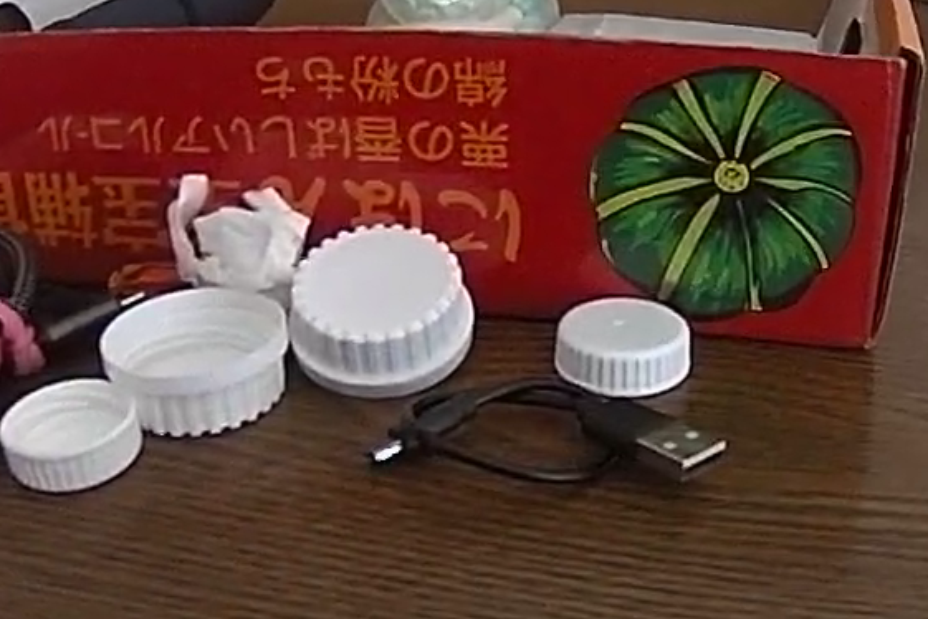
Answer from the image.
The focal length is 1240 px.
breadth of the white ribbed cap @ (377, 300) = 4.0cm
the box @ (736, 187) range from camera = 26.8cm
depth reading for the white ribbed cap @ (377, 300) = 26.2cm
